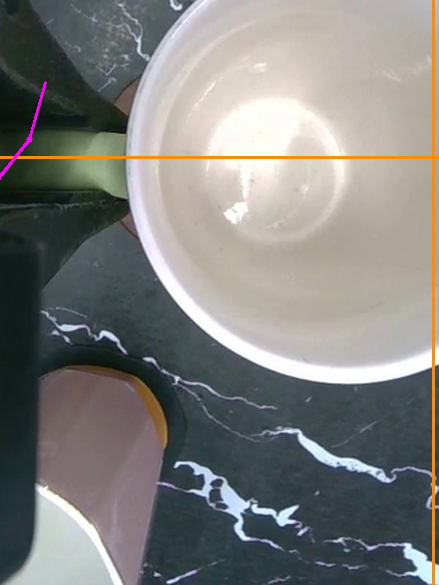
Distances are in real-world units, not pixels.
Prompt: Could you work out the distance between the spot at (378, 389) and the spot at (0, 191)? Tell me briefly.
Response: About 20.9 centimeters, straight-line.

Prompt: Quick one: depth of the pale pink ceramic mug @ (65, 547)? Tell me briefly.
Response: Approximately 22.0 centimeters.

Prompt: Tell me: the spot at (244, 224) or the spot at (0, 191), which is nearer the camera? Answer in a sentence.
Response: It looks like the spot at (0, 191) is nearer.

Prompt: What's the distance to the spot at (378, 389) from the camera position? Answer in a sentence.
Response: It's about 27.9 centimeters away.

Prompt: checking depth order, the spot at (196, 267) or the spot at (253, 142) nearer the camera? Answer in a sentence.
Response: That would be the spot at (196, 267).

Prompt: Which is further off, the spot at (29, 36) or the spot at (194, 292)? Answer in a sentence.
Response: The spot at (194, 292) is more distant.

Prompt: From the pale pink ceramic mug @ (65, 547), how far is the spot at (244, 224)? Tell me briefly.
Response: Looks like 14.2 centimeters.

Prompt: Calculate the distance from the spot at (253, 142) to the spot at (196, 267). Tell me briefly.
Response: Around 4.4 centimeters.

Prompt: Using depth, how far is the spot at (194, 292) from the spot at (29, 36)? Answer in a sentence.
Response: It's about 5.2 centimeters.

